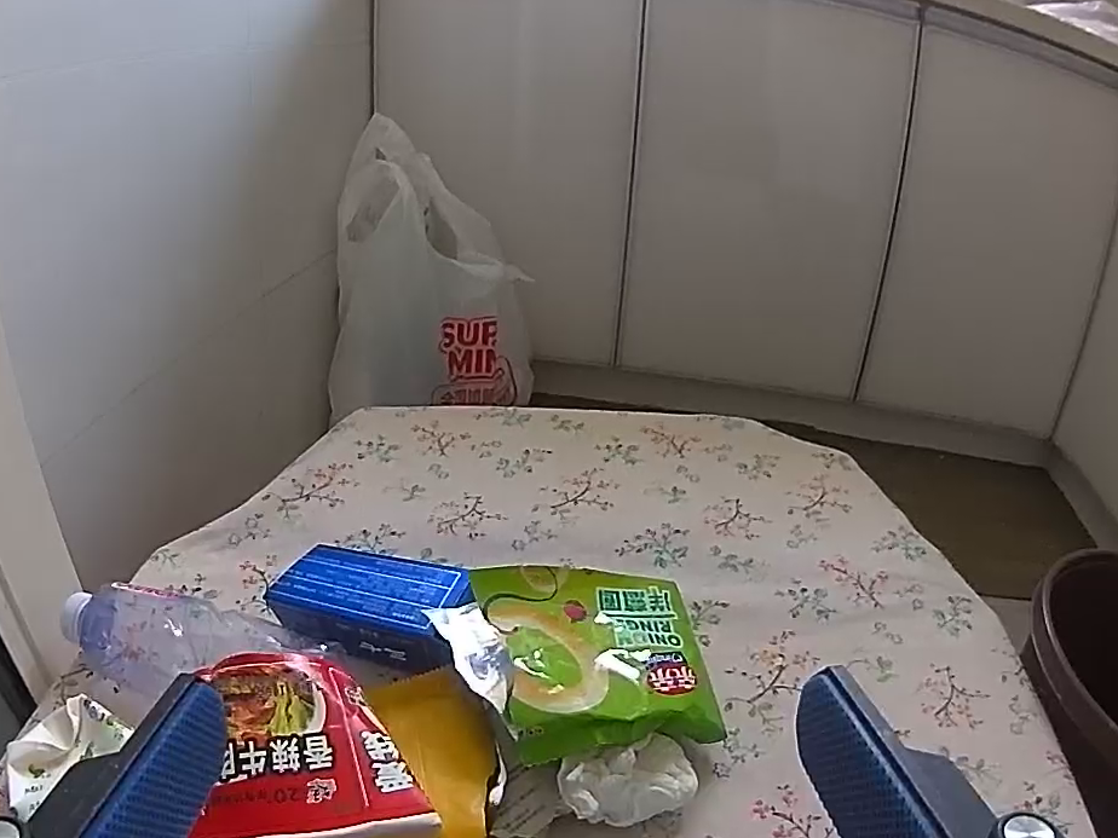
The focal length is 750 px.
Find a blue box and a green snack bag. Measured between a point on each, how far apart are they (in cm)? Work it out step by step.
Blue box: pixel (370, 594), depth ≈ 40.5 cm
Green snack bag: pixel (598, 659), depth ≈ 35.7 cm
Offset in the image plane ≈ 12.3 cm
Depth offset = 40.5 - 35.7 = 4.8 cm
Straight-line distance = √(offset in the image plane² + depth offset²) = √(12.3² + 4.8²) = 13.2 cm
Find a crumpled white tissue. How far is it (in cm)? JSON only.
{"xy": [621, 779], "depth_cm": 32.1}
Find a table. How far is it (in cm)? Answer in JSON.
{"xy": [645, 504], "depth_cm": 56.7}
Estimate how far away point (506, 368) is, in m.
1.06
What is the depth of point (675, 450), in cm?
63.7
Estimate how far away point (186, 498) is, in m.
0.74
